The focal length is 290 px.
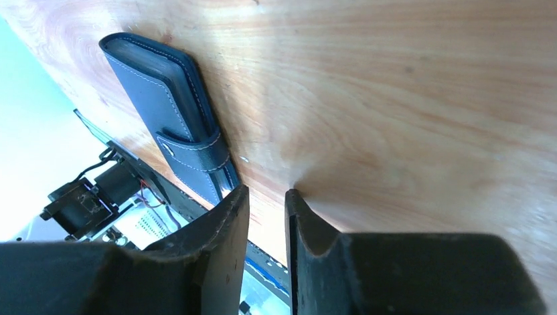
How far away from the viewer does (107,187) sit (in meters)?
0.47

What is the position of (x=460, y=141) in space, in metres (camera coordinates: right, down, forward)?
(0.044, -0.004, 0.069)

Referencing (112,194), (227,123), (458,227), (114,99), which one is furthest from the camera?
(112,194)

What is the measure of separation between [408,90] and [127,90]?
0.16 meters

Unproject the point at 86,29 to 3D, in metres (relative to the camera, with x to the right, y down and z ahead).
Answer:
(-0.144, -0.096, 0.213)

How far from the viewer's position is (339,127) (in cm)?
9.4

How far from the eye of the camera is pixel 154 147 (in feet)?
1.03

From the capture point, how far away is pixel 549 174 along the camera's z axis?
60mm

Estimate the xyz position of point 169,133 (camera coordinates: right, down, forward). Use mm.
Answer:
(-63, -14, 164)

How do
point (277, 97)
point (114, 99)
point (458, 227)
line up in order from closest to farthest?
point (458, 227) → point (277, 97) → point (114, 99)

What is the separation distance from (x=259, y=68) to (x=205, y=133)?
5.8 centimetres

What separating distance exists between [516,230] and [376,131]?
4.4 cm

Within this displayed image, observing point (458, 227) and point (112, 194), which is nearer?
point (458, 227)

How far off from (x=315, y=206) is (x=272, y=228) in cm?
7.9

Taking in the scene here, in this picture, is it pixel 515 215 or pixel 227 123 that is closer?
pixel 515 215

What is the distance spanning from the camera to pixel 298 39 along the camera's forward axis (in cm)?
8.3

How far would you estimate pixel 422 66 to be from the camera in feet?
0.21

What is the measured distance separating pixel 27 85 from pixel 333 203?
0.75 metres

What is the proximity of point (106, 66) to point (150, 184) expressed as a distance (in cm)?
27.9

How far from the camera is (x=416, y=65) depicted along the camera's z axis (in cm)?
6.5

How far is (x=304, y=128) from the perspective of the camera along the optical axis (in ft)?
0.35

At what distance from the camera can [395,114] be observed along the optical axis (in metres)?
0.08

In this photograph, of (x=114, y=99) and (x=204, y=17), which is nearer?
(x=204, y=17)
